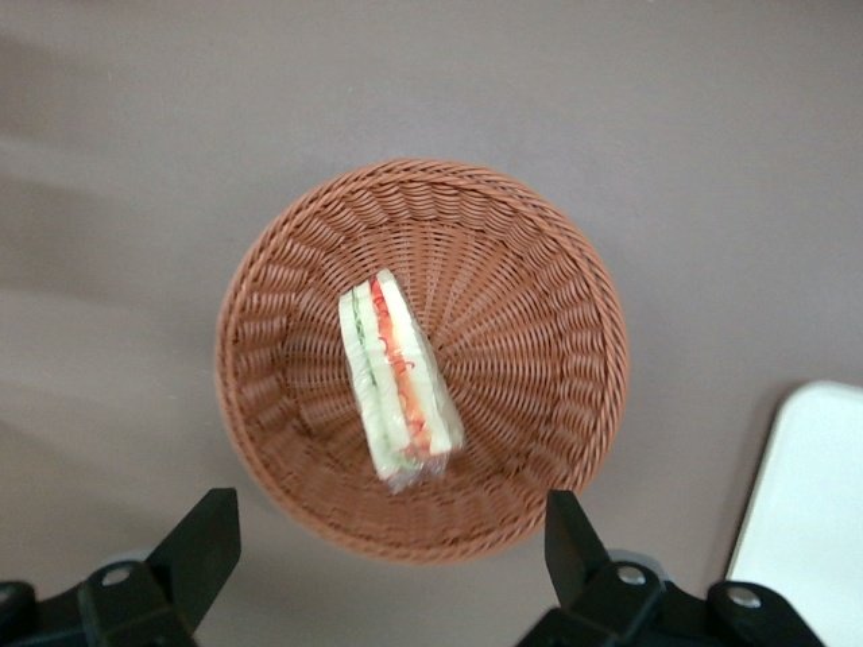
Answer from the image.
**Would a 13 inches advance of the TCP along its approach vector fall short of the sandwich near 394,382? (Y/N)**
N

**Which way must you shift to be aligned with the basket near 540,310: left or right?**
right

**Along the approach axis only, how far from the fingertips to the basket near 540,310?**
9.7 inches

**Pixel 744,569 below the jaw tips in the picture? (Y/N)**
Y

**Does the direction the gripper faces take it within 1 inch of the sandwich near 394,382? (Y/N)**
Y

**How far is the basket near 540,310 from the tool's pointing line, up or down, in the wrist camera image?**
up 1.1 inches

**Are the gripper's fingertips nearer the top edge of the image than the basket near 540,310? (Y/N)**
N

